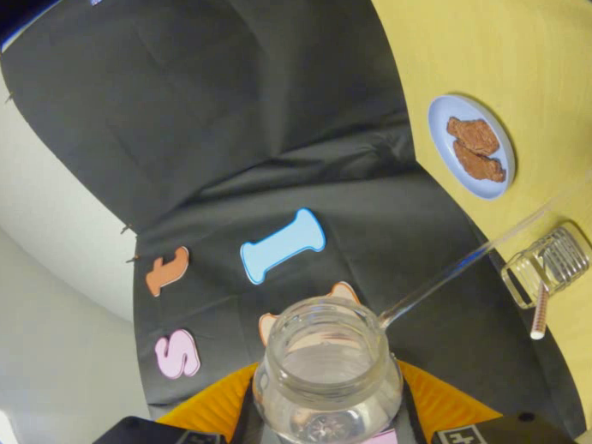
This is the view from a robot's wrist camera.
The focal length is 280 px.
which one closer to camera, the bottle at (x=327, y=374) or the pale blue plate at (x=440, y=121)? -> Should be the bottle.
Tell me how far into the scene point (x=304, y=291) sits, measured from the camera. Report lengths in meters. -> Roughly 0.770 m from the viewpoint.
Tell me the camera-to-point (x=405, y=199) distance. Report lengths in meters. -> It's roughly 0.793 m from the lens.
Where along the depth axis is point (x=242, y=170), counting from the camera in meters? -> Close to 1.312 m.
